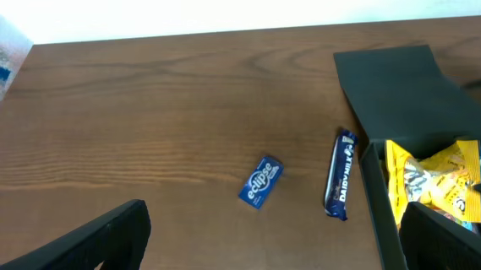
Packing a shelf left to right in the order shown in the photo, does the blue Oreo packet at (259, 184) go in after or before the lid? before
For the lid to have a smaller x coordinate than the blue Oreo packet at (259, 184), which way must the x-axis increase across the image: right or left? left
